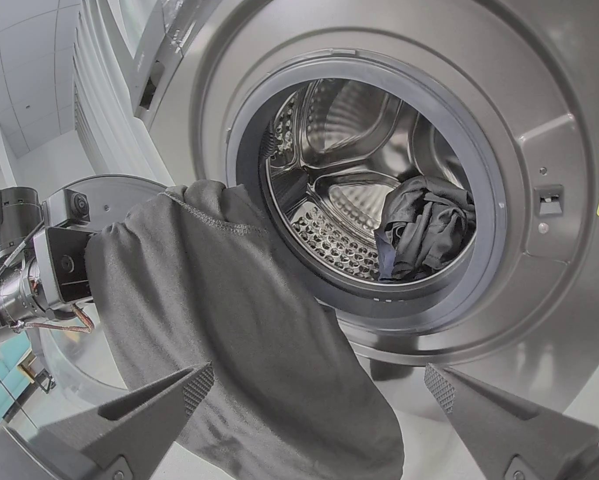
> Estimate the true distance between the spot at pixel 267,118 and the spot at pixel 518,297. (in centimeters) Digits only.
31.4
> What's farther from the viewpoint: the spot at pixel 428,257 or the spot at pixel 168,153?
spot at pixel 168,153
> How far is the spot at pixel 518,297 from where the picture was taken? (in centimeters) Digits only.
14.6
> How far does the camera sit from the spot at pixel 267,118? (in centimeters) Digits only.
24.4
